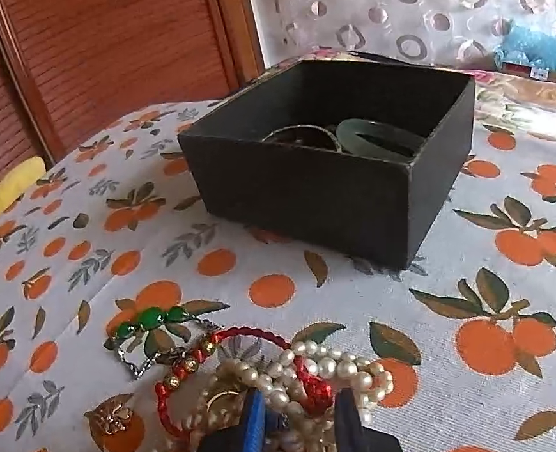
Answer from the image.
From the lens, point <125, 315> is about 18.9 cm away.
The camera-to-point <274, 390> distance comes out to 12.3 cm.
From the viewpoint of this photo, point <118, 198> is 29.2 cm away.
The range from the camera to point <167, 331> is 17.5 cm.
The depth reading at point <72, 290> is 21.7 cm.
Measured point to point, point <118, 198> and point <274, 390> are 22.4 cm apart.
